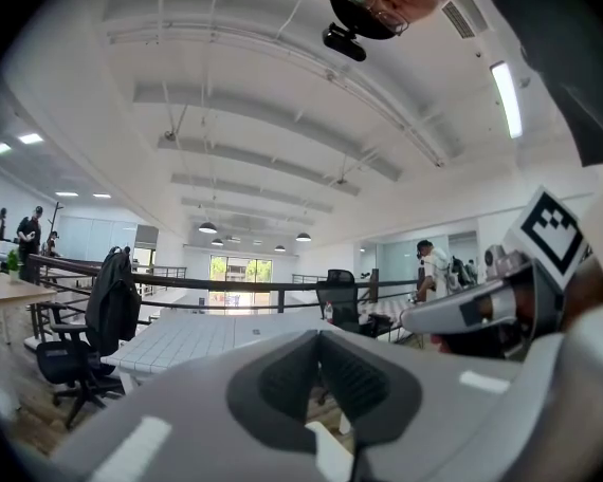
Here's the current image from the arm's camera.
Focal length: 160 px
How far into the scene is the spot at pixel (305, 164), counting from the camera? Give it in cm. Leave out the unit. 381.0
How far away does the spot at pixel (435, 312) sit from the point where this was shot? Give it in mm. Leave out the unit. 100
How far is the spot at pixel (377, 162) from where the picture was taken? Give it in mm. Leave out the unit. 3178
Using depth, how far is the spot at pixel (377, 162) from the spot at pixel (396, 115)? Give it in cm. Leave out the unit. 144.9
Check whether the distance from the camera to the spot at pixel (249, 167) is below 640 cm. Yes.
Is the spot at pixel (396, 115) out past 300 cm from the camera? No.
